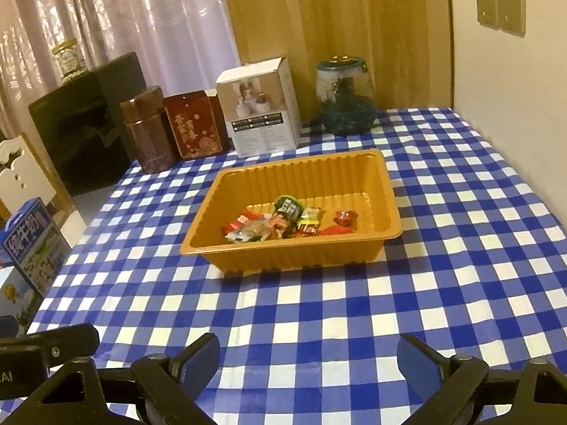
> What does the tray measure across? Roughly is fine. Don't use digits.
eleven inches
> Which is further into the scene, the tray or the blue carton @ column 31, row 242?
the blue carton
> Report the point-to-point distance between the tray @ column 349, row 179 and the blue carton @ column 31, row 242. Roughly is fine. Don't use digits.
thirty-seven inches
